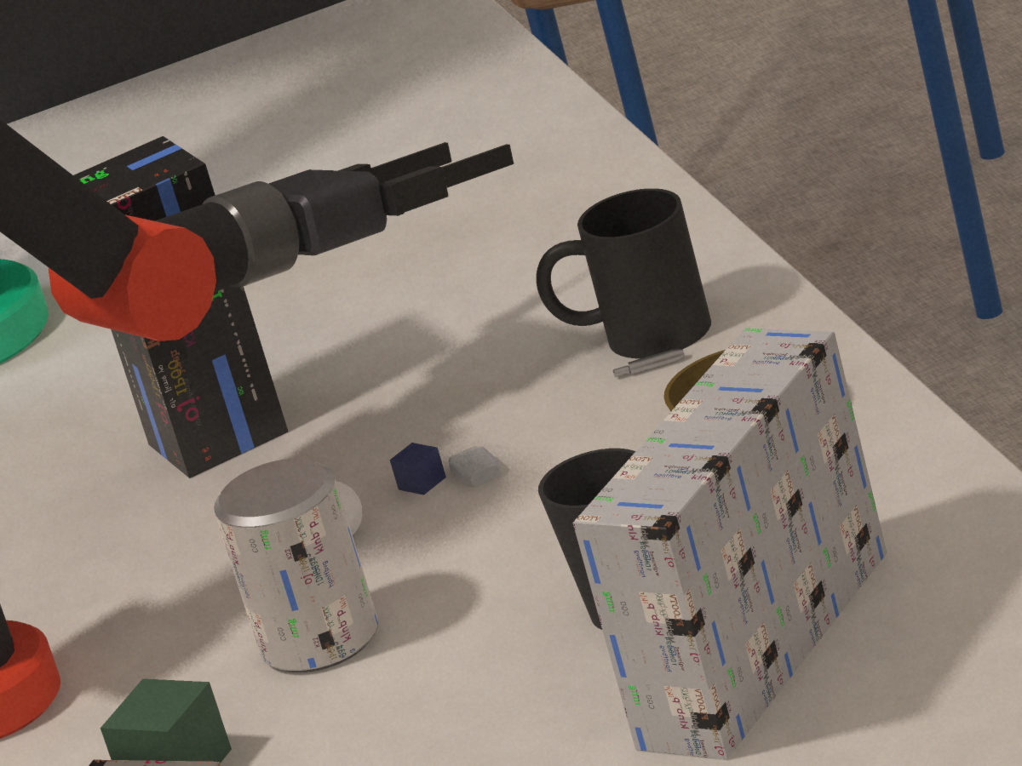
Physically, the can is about 13 cm in length.
